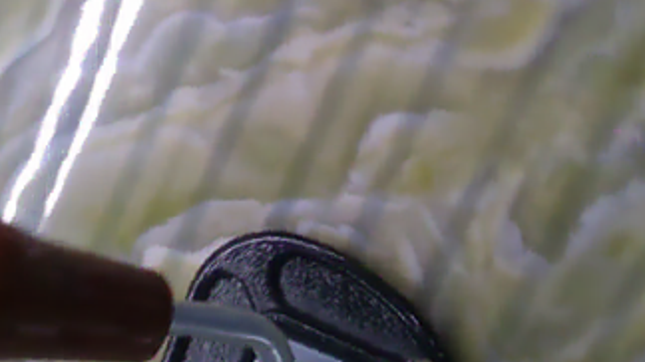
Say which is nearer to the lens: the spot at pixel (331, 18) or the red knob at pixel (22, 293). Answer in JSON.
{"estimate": "red knob at pixel (22, 293)"}
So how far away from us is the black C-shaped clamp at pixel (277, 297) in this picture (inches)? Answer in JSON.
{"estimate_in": 16.8}
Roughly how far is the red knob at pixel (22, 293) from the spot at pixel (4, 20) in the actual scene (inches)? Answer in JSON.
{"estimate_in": 11.0}
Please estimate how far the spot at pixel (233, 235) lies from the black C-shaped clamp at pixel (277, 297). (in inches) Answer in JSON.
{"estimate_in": 1.6}
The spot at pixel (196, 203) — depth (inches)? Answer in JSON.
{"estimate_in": 17.7}
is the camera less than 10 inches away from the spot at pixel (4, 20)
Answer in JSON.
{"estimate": false}
